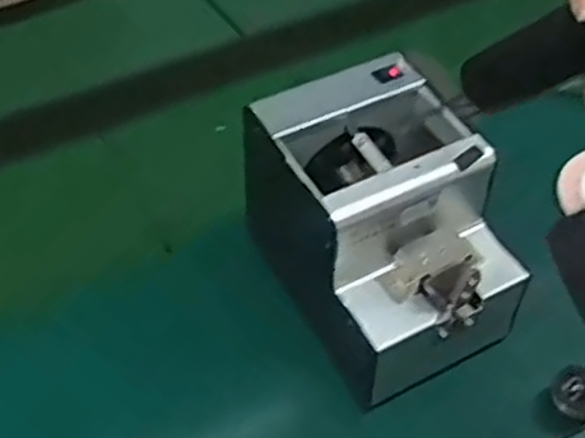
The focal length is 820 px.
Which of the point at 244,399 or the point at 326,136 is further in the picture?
the point at 244,399

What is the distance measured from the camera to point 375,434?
2.532 ft

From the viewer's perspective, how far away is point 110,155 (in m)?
0.718

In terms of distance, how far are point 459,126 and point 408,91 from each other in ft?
0.160

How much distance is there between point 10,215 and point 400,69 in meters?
0.366

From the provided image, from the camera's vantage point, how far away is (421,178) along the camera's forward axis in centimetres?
51.4

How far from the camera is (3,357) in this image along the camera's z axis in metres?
0.723

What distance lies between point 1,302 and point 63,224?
0.085 metres

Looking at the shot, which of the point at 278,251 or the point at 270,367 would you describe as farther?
the point at 270,367

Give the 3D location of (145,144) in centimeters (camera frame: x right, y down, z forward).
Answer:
(-12.9, -6.5, 72.4)

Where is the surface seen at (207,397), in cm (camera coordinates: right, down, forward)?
(-8.0, 16.8, 77.0)

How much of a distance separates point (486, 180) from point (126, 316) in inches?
14.48

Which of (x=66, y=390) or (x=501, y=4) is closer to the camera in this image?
(x=66, y=390)

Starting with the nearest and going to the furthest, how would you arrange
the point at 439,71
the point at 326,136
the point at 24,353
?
the point at 326,136 → the point at 24,353 → the point at 439,71

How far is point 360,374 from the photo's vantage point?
1.886 feet

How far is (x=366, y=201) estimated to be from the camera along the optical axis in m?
0.504

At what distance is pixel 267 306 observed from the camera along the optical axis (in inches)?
30.15

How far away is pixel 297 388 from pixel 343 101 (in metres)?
0.320

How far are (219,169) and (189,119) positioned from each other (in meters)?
0.053

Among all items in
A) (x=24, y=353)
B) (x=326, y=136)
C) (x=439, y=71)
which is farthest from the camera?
(x=439, y=71)

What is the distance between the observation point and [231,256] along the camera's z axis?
29.76 inches

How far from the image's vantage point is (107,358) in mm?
749

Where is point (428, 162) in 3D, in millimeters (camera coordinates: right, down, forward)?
(88, -36, 524)
